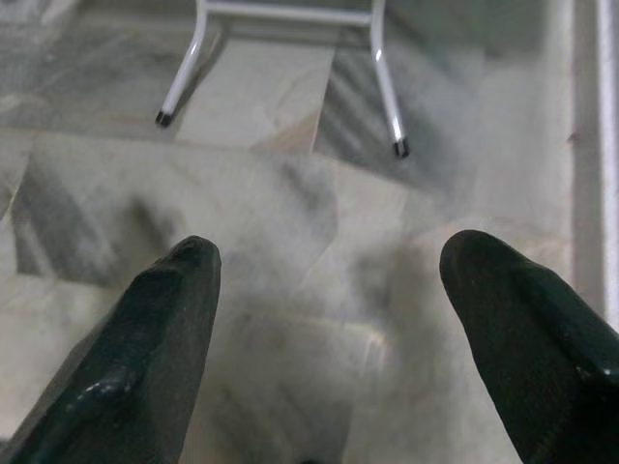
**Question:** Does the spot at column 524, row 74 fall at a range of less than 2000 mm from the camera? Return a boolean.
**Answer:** True

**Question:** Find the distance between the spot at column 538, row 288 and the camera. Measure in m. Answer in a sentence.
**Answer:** From where the picture was taken, the spot at column 538, row 288 is about 0.067 m away.

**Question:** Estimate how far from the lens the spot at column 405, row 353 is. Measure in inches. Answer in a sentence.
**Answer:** Along the camera's viewing axis, the spot at column 405, row 353 is 25.8 in out.

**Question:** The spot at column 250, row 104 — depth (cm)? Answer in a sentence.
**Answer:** From where the picture was taken, the spot at column 250, row 104 is about 85.0 cm away.

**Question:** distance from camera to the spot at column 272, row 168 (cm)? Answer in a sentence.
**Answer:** The distance from the camera to the spot at column 272, row 168 is 79.4 cm.

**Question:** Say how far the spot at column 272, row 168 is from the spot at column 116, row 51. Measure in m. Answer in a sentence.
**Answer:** The distance from the spot at column 272, row 168 to the spot at column 116, row 51 is 0.514 m.

